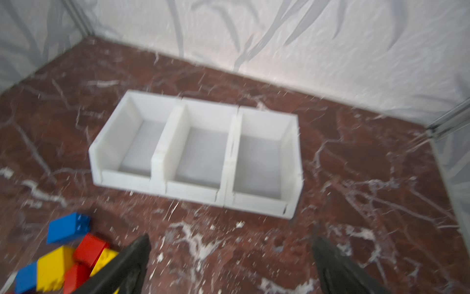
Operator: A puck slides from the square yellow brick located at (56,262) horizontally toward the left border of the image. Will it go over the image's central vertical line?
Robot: No.
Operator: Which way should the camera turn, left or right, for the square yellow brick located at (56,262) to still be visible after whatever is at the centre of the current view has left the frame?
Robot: Left.
